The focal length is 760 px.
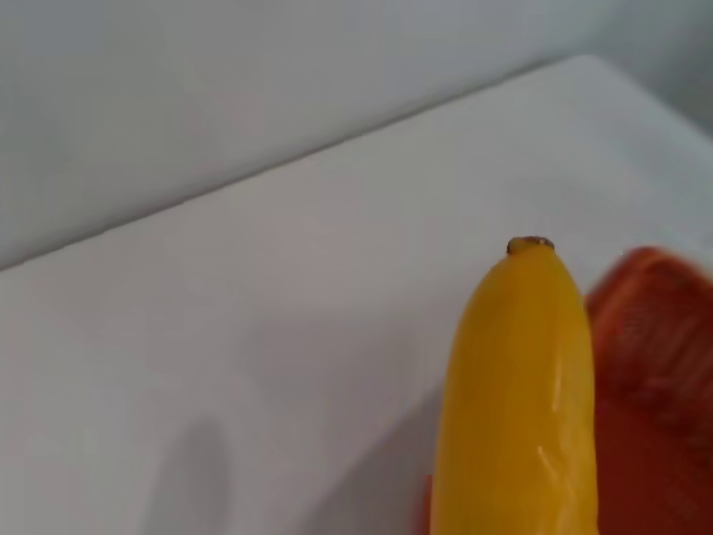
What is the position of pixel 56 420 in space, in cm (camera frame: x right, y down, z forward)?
(-15.9, 8.1, 40.2)

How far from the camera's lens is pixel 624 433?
1.677 ft

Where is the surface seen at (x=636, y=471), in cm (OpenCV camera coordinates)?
(17.7, 13.0, 49.1)

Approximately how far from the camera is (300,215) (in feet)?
1.843

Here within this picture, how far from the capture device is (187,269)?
497 millimetres

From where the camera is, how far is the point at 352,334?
0.499 metres

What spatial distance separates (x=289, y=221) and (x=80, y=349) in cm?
18.1

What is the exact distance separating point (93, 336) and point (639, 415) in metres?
0.360

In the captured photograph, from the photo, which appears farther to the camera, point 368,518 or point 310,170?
point 310,170

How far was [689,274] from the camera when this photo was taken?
47.1 centimetres

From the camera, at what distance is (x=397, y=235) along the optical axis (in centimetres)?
57.8

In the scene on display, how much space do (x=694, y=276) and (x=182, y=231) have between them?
328 millimetres

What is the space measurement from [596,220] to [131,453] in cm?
44.4

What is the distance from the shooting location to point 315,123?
598mm

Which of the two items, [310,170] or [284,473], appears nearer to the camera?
[284,473]

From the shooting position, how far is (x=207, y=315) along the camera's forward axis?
0.476 m

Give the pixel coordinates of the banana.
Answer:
[518,413]
